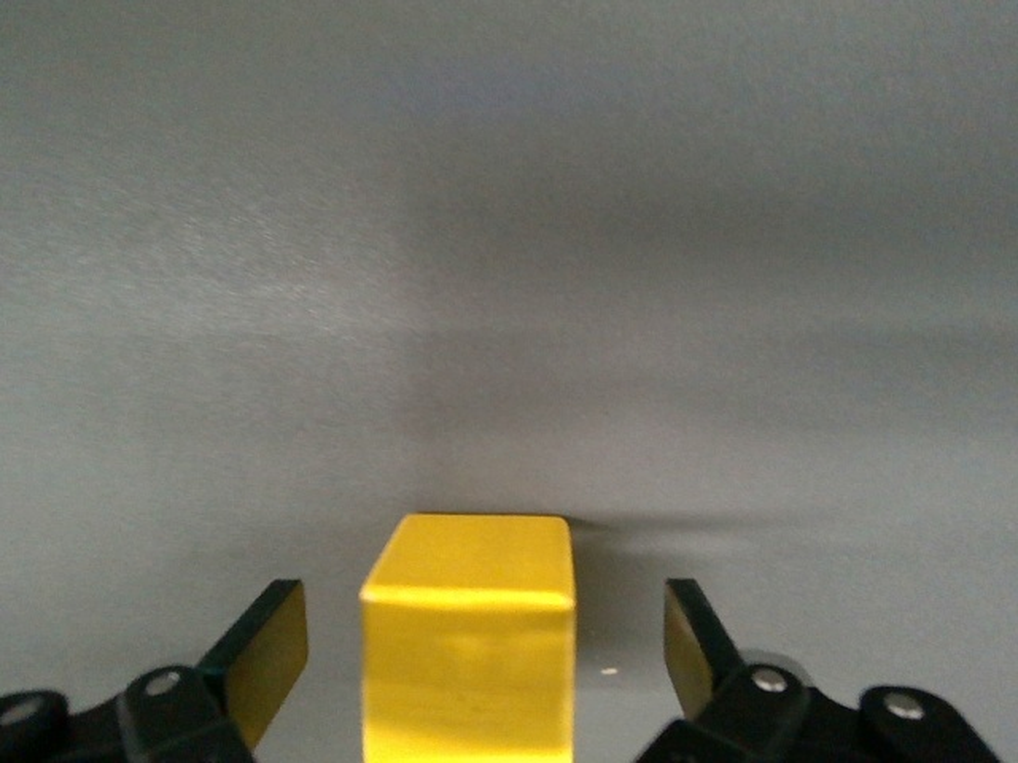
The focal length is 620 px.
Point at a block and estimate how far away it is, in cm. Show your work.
Pixel: (470, 638)
Edges: (363, 638), (575, 638)
Size in the image = 575 − 363 = 212 px
Real size ≈ 4.8 cm
Depth = focal length × real size ÷ size in the image = 620 × 4.8 ÷ 212 = 14.0 cm
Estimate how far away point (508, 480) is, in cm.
18.3
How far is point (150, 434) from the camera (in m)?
0.185
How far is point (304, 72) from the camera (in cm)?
16.7
